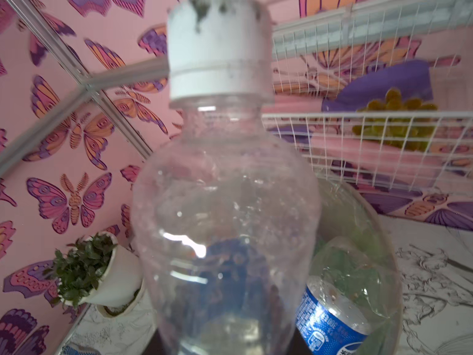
[request] Please say distance from gripper finger tip until the bottle seen at (237, 299). (in centimeters) Spell it out.
[reply] Four centimetres.
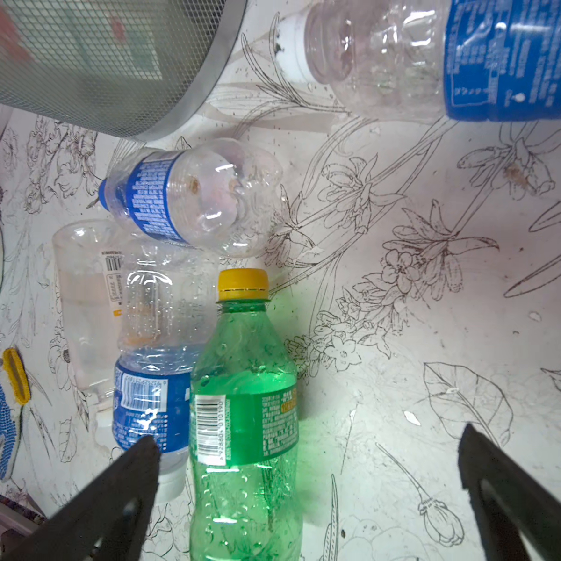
[request] Please say distance from gripper finger tip until the green bottle. (in centimeters) Spell it out.
[reply] Eight centimetres.
